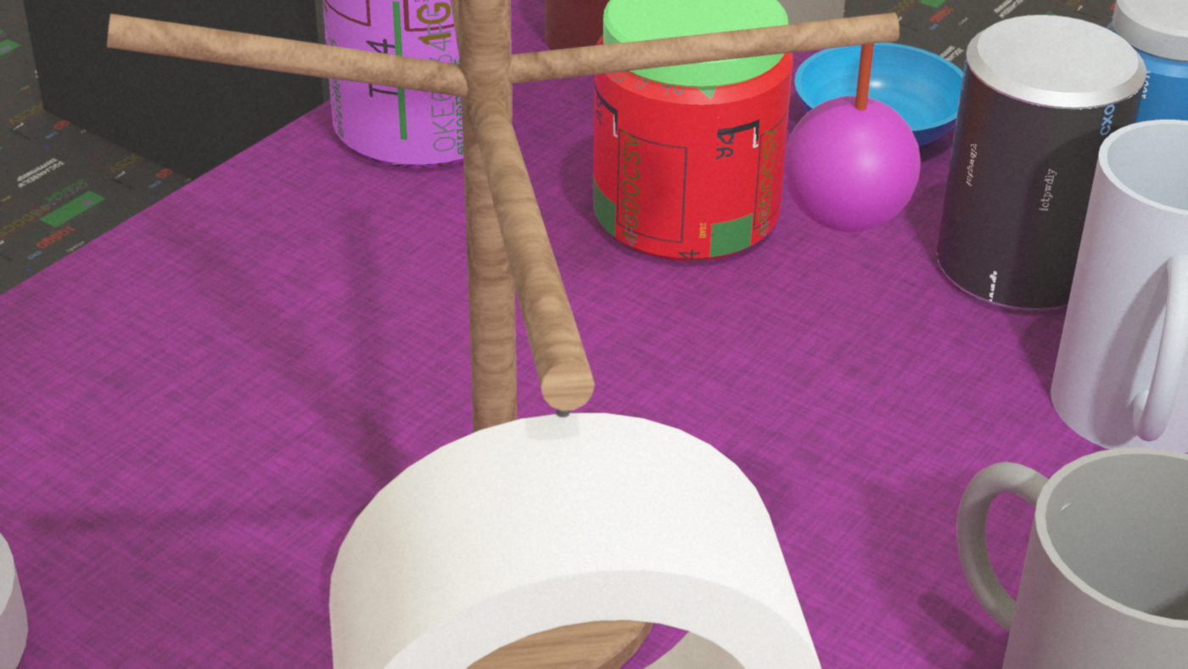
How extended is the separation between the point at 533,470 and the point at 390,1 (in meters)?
0.504

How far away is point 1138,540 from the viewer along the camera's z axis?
2.062ft

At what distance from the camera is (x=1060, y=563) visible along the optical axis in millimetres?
566

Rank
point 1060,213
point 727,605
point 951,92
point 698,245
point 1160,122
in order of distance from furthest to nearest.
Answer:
point 951,92 > point 698,245 > point 1060,213 > point 1160,122 > point 727,605

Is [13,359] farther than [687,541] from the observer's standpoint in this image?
Yes

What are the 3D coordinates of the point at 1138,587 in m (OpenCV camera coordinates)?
(0.184, 0.086, 0.641)

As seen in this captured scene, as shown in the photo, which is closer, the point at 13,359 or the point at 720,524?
the point at 720,524

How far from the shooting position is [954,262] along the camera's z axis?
2.739ft

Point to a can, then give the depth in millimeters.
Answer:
(1031, 154), 779 millimeters

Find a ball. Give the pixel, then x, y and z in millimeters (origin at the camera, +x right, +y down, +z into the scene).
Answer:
[851, 165], at (78, -52, 577)

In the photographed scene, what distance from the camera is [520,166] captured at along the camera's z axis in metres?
0.502

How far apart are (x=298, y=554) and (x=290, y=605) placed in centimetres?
2.6

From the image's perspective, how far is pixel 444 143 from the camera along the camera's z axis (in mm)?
904

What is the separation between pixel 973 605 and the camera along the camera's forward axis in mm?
688

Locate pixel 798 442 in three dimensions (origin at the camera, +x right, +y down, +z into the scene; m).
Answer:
(0.082, 0.043, 0.759)

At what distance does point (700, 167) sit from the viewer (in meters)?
0.820

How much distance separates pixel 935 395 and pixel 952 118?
18.3 cm

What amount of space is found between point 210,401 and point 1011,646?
343 mm

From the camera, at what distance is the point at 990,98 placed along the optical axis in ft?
2.552
